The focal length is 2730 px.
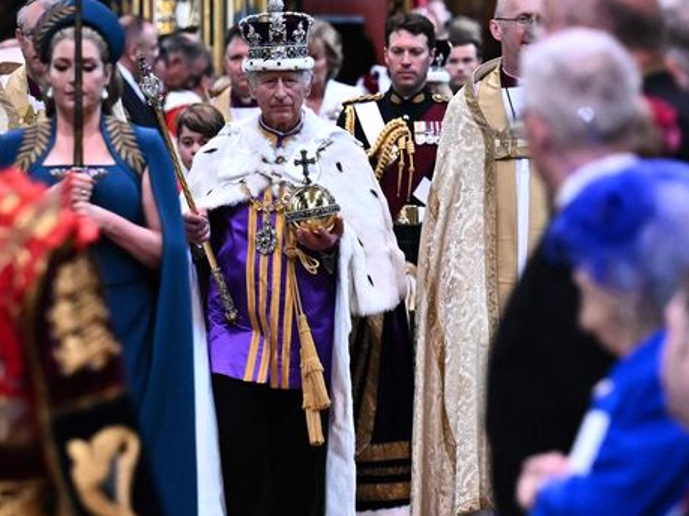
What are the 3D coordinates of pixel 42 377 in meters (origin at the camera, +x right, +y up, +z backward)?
(-0.59, -0.23, -5.32)

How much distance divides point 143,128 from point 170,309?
0.58 meters

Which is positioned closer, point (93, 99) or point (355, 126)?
point (93, 99)

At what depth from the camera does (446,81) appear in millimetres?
12358

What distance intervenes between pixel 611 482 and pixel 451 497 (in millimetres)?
5784

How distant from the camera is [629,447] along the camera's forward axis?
4.67 meters

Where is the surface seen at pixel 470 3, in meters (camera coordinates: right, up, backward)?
(1.49, 3.02, -32.34)

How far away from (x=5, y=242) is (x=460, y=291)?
490 cm

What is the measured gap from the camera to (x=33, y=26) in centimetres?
966

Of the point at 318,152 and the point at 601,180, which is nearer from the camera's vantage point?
the point at 601,180

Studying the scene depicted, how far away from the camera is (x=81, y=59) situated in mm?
7950

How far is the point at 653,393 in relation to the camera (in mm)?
4705

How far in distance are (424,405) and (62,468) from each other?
17.2ft

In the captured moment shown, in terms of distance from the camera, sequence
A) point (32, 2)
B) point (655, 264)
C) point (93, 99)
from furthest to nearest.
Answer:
point (32, 2)
point (93, 99)
point (655, 264)

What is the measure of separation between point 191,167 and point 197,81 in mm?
3150

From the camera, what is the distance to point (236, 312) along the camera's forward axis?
33.8 ft

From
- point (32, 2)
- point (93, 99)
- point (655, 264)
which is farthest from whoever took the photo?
point (32, 2)

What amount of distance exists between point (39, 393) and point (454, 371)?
5048mm

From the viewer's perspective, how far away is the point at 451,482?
10.4 metres

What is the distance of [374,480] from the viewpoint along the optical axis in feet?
35.7

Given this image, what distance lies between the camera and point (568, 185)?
16.6ft

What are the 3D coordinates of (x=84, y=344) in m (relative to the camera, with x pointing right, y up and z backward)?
(-0.51, -0.17, -5.31)

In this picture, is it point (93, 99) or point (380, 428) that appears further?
point (380, 428)
